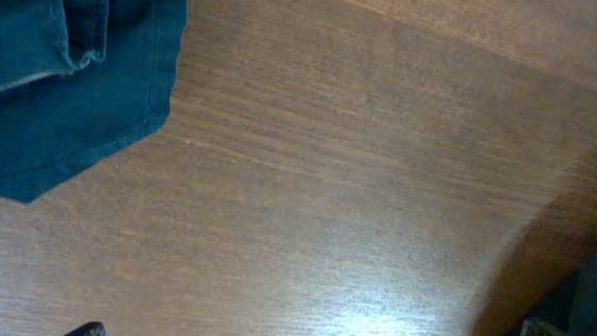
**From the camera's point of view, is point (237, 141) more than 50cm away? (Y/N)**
N

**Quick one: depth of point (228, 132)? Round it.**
25cm

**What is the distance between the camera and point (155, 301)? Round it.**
26cm

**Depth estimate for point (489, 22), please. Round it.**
27cm

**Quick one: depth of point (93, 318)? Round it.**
25cm

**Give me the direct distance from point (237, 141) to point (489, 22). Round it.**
18cm

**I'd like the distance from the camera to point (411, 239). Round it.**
29cm

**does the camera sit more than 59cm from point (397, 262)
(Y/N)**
N

